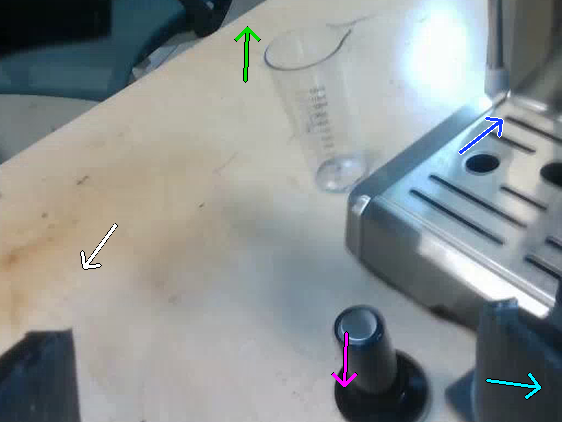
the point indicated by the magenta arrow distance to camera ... 35.9 cm
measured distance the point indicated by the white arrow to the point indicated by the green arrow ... 32.2 cm
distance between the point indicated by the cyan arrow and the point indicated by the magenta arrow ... 27.8 cm
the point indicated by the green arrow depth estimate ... 69.6 cm
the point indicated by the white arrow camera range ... 50.4 cm
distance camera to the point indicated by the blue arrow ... 41.0 cm
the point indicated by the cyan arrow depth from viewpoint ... 9.0 cm
